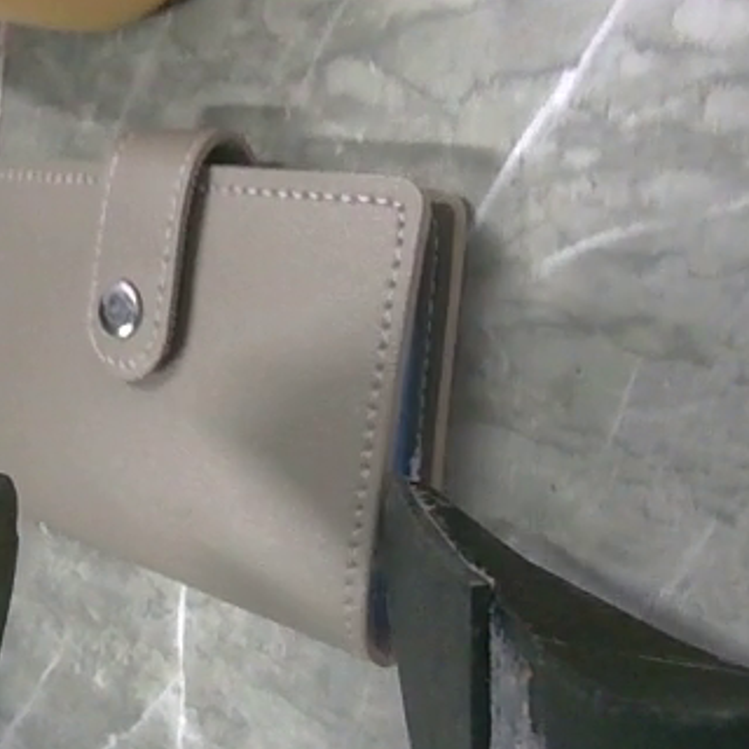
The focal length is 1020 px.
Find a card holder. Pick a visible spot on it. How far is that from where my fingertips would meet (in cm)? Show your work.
Where the fingertips would meet: at (199, 504), depth ≈ 14.9 cm
Card holder: at (209, 333), depth ≈ 16.9 cm
Forward = object depth - fingertip depth = 16.9 - 14.9 = 2.0 cm
Right of the fingertips ≈ 0.1 cm
Down from the fingertips ≈ -2.6 cm
Total distance = √(forward² + right² + down²) = √(2.0² + 0.1² + (-2.6)²) = 3.3 cm
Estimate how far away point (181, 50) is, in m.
0.192
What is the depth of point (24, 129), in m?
0.227
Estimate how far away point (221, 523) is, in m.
0.173
